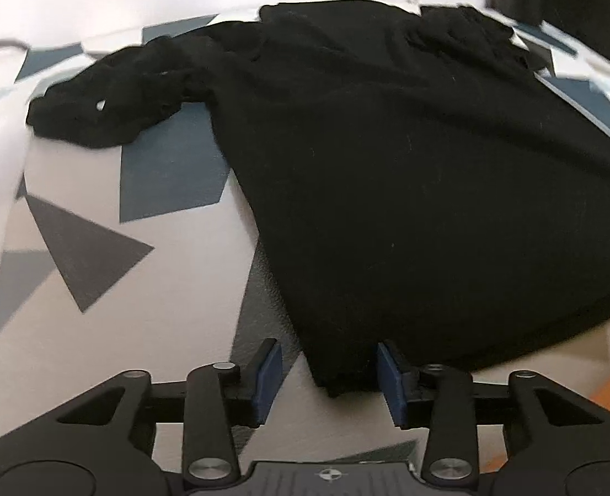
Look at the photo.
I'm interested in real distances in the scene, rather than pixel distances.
What's the spatial distance between the point at [124, 149] and the point at [578, 440]? 307 mm
How far does the point at [124, 149] lie from the point of view of this shot? 278 mm
Depth reading at the point at [578, 440]? 58 mm
Please report the distance between the lens and the point at [194, 360]. 171 mm
Work out how far the point at [8, 275] is from the camera's viewpoint. 199 mm
